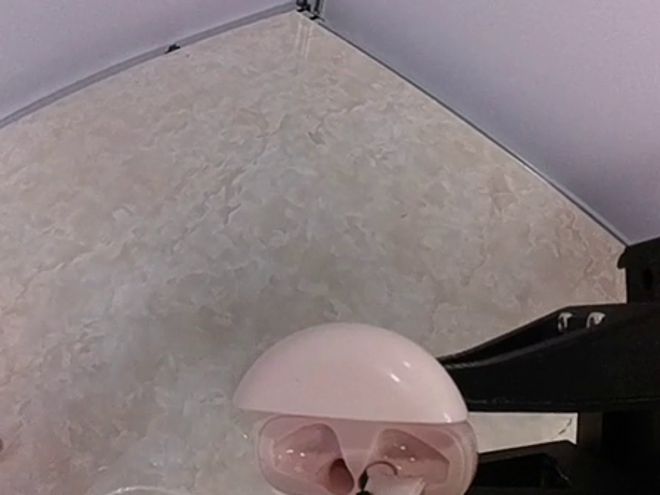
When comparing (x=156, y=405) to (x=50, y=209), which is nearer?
(x=156, y=405)

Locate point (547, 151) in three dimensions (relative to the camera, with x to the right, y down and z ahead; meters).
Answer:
(0.282, -0.128, 0.632)

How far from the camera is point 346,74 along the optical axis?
0.63 m

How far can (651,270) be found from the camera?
0.12 m

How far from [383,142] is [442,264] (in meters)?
0.17

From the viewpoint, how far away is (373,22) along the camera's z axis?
73.0 centimetres

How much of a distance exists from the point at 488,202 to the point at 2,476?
510mm

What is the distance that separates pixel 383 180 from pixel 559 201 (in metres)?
0.21

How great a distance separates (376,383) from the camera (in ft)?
0.30

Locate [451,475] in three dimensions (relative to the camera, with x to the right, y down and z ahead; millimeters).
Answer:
(24, 45, 95)

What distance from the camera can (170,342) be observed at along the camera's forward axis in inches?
14.99

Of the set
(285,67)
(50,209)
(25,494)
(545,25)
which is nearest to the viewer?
(25,494)

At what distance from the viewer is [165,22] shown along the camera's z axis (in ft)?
2.04

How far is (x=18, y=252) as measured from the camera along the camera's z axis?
1.325ft

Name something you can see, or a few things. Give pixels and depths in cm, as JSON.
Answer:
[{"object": "bud", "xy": [383, 488], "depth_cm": 9.1}, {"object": "table", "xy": [127, 205], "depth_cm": 45.4}, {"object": "open pink case", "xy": [348, 379], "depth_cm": 9.2}]

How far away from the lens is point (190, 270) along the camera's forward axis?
0.42m

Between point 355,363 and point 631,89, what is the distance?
0.57 m

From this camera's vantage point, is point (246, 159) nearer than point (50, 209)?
No
